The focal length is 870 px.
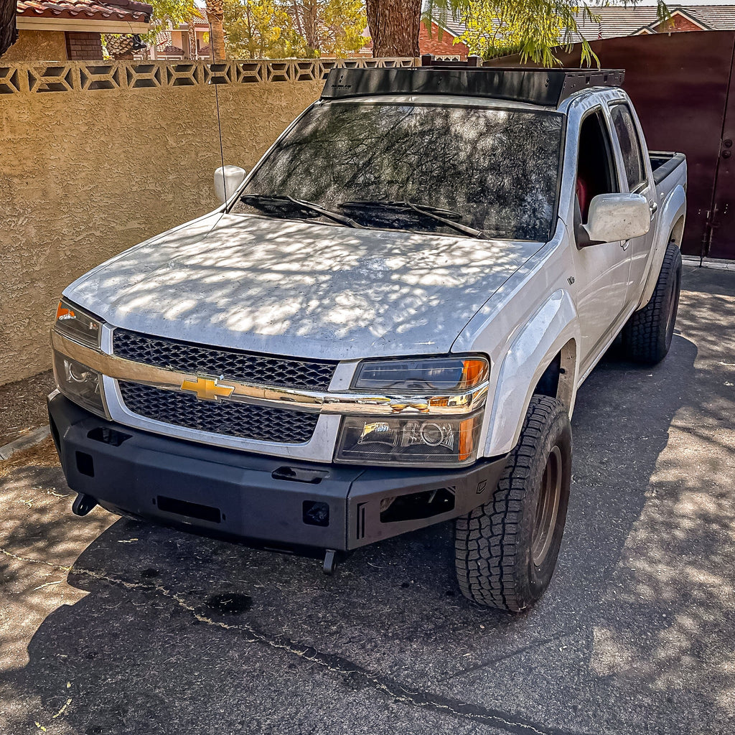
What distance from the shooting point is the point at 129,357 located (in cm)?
322

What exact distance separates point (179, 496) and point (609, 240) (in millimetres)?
2187

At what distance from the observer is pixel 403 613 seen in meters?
3.52

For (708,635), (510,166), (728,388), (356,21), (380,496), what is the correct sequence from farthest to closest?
1. (356,21)
2. (728,388)
3. (510,166)
4. (708,635)
5. (380,496)

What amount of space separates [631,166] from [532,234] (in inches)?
67.0

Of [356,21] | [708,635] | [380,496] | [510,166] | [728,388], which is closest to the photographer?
[380,496]

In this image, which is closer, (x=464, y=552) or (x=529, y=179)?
(x=464, y=552)

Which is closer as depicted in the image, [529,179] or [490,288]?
[490,288]

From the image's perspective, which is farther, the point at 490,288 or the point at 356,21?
the point at 356,21

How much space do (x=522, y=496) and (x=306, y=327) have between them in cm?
100

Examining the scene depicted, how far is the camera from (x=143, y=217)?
6715 mm

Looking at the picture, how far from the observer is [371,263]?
3.55 metres

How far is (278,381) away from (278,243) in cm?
103

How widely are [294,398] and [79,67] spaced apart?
409 centimetres

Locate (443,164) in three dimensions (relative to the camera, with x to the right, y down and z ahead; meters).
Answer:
(0.36, -0.95, 4.10)

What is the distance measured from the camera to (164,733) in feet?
9.41

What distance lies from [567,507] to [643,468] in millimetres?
1125

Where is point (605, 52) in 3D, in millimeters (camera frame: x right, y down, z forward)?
(2693, -3570, 9875)

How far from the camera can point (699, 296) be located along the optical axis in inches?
324

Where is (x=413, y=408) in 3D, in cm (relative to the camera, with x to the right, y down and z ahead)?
(15, 14, 292)

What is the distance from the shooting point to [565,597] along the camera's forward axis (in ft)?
11.9

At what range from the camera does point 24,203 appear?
5.77 m

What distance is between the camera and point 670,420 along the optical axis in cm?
546
